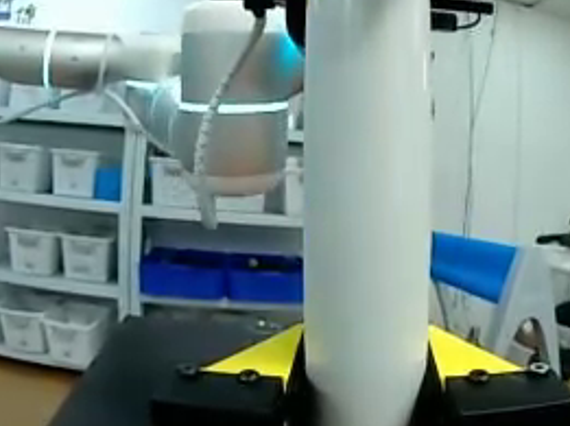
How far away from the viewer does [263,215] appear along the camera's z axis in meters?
2.227

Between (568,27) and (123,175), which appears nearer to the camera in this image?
(123,175)

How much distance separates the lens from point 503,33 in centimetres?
290.5

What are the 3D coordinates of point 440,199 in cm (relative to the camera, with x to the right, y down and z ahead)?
(99.4, -7.7, 285.6)

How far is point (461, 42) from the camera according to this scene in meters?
2.857

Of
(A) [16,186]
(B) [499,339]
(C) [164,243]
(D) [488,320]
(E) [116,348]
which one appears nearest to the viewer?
(B) [499,339]

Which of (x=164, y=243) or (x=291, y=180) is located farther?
(x=164, y=243)

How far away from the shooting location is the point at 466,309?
2.897 m

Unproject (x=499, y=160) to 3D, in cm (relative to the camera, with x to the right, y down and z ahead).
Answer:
(146.5, -34.8, 291.8)

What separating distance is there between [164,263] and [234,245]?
1.627ft

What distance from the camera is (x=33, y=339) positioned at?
2108 millimetres

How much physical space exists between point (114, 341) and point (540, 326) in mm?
753

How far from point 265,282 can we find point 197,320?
1.124 metres

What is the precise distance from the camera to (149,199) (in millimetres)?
2318

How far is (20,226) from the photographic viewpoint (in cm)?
251.1

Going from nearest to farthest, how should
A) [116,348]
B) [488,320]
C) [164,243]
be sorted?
[116,348] → [164,243] → [488,320]

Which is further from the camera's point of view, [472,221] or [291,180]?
[472,221]

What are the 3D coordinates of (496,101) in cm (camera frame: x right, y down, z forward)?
(146.8, -77.1, 291.0)

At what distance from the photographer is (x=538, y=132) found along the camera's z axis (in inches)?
116.38

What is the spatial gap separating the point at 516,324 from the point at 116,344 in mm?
721

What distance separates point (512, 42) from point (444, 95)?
76.0 centimetres

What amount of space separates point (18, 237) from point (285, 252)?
1.549 m

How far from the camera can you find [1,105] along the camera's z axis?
2.108 metres
